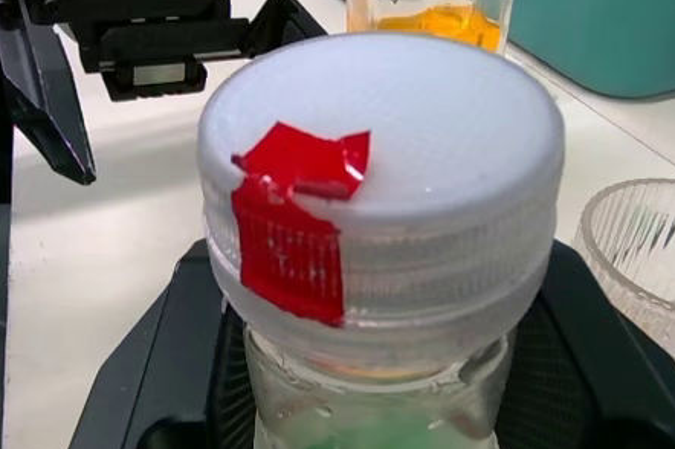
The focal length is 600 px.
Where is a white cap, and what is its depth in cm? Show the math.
Position in the image: (428, 115)
Opposite edges: (205, 200), (555, 200)
Size in the image = 555 − 205 = 350 px
Actual size ≈ 3.4 cm
Depth = focal length × actual size ÷ size in the image = 600 × 3.4 ÷ 350 = 5.8 cm
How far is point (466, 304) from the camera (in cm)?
5.7
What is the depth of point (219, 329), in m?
0.07
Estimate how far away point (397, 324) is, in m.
0.06
